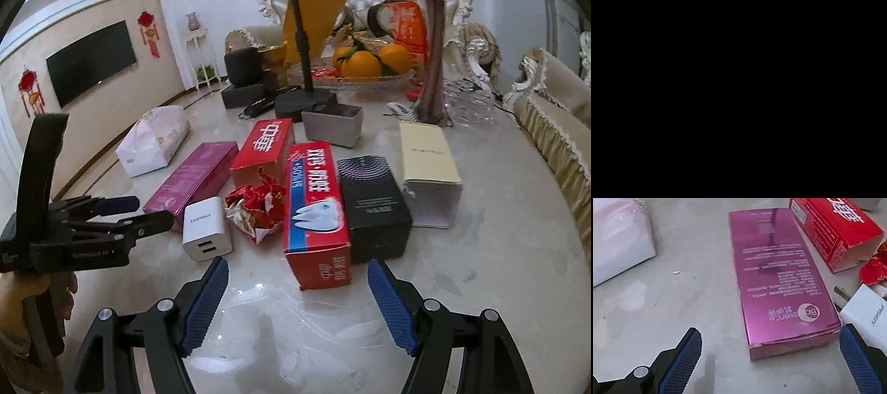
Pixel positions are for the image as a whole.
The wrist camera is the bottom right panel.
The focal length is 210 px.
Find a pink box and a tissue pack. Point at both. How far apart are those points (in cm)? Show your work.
Pink box: at (777, 274), depth: about 13.7 cm
Tissue pack: at (607, 233), depth: about 13.2 cm
Gap across the image: about 14.4 cm
Depth gap = 13.7 - 13.2 = 0.5 cm
Distance = sqrt(gap across the image^2 + depth gap^2) = sqrt(14.4^2 + 0.5^2) = 14.4 cm
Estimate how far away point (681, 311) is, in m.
0.146
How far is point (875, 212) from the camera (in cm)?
25.3
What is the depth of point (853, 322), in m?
0.121
